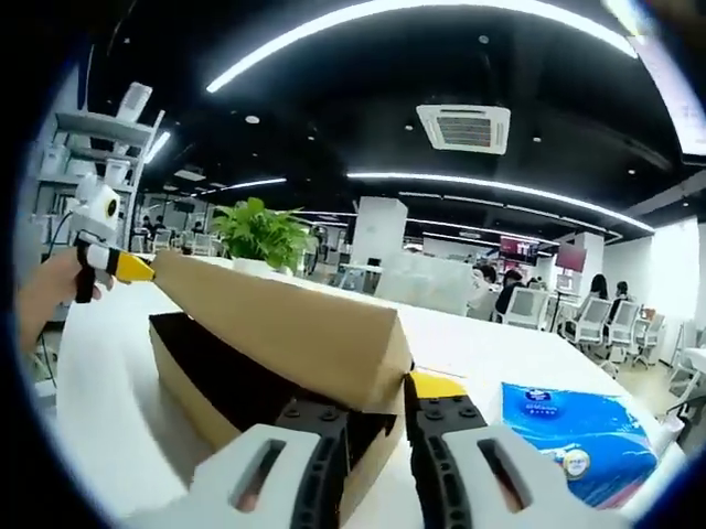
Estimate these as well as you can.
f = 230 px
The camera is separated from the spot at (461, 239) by 4.709 m.
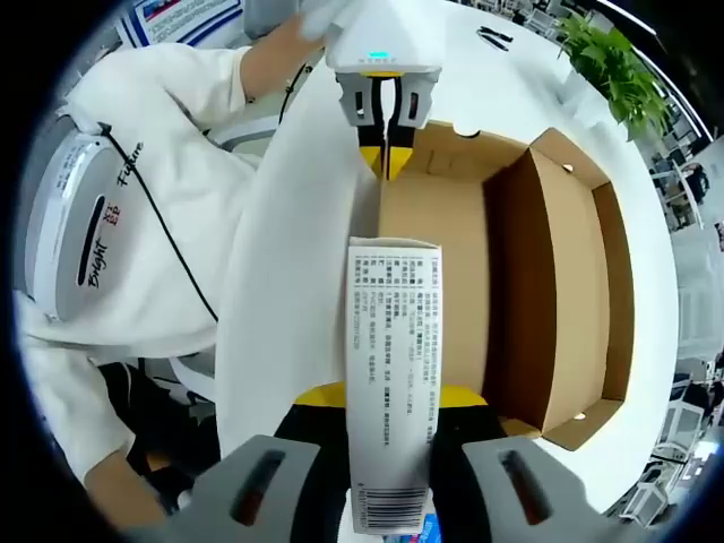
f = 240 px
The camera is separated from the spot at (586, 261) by 0.189 m.
